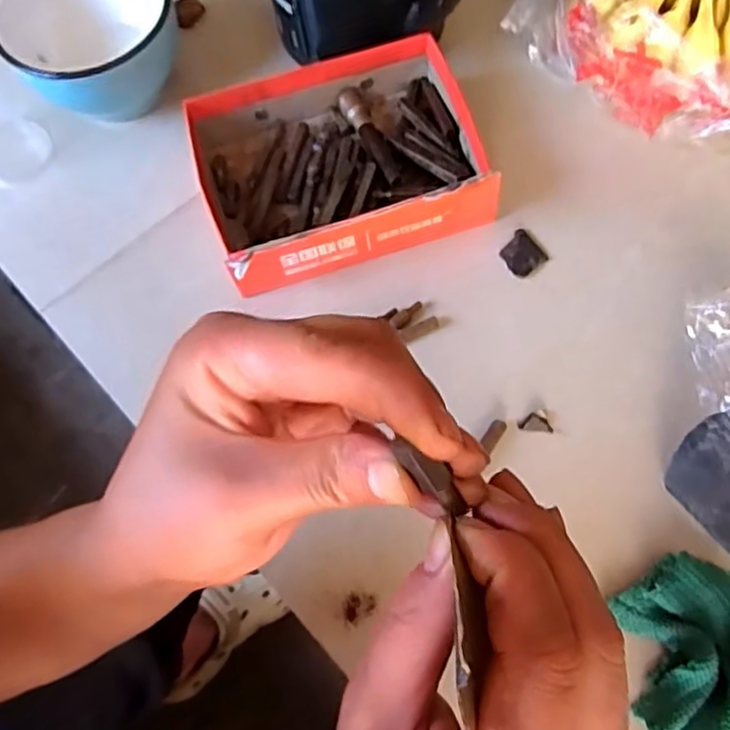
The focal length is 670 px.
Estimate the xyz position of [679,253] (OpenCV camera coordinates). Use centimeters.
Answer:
(24.6, -8.3, 52.1)

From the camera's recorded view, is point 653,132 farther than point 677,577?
Yes

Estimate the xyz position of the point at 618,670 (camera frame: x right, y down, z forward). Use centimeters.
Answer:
(6.1, 7.3, 14.7)

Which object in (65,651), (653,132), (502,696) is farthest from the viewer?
(653,132)

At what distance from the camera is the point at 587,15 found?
532 mm

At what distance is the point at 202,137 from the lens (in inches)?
23.21

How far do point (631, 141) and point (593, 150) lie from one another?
0.100 feet

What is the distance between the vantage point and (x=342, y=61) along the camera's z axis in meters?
0.57

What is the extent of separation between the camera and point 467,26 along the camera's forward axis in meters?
0.64

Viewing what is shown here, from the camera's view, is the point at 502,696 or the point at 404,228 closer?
the point at 502,696

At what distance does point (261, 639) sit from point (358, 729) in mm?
809

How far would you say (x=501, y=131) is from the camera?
0.59m

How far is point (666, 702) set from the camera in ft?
1.24

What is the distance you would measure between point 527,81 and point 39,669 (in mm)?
579

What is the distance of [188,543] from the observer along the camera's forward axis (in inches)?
7.88

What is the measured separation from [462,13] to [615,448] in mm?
416

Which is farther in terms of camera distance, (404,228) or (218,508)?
(404,228)

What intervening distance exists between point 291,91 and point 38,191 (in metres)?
0.23

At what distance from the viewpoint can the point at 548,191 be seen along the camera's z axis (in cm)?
56.5

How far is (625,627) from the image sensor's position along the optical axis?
412mm

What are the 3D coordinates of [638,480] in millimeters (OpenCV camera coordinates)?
(198, 84, 461)

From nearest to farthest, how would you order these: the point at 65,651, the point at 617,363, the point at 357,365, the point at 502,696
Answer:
the point at 502,696
the point at 357,365
the point at 65,651
the point at 617,363

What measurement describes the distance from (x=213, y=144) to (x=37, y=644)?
1.400ft
